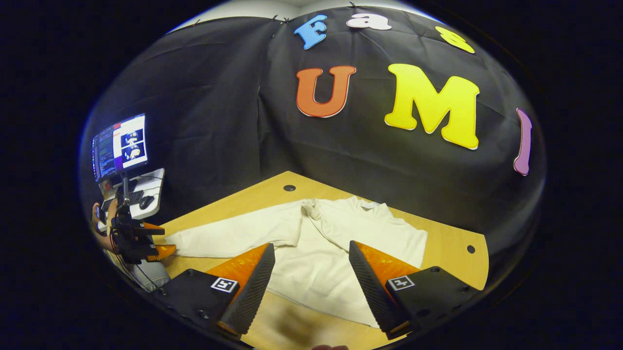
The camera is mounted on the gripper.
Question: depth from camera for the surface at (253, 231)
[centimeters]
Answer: 42.7 centimeters.

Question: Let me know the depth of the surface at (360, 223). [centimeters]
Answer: 49.2 centimeters.

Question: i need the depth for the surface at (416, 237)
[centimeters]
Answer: 40.6 centimeters.

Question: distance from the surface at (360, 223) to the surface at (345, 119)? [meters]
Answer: 0.459 meters.

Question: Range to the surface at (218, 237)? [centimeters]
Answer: 38.4 centimeters.

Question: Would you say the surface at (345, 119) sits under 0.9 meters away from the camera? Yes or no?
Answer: Yes.

